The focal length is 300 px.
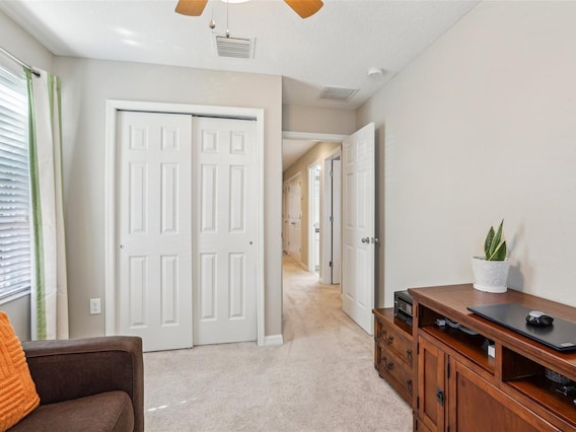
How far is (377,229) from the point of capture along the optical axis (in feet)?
9.89

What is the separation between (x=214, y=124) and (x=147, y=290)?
1525mm

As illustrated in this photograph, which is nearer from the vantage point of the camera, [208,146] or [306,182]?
[208,146]

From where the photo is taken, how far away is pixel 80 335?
8.30 ft

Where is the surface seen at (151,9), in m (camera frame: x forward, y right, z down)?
(1.87, -0.81, -1.24)

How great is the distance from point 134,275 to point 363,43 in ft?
8.34

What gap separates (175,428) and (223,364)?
70 cm

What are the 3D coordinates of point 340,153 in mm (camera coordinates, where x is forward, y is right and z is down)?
(4163, 726, -857)

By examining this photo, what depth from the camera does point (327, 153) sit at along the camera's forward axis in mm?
4863

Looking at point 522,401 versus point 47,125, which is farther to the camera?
point 47,125

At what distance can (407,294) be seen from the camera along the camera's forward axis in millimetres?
2020

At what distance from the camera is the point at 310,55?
2346mm

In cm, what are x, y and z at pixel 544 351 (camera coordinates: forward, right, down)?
(83, 72, 38)

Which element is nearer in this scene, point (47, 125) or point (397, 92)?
point (47, 125)

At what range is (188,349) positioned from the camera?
2623 mm

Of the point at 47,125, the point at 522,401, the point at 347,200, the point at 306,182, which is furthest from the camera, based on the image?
the point at 306,182

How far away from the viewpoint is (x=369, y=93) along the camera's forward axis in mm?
3073

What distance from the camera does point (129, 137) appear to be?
257 centimetres

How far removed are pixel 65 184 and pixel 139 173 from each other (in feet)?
1.78

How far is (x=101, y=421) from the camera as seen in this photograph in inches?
41.4

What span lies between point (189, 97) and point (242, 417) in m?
2.39

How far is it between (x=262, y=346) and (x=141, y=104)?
7.39ft

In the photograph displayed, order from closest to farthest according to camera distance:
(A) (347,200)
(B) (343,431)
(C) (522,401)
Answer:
(C) (522,401) → (B) (343,431) → (A) (347,200)
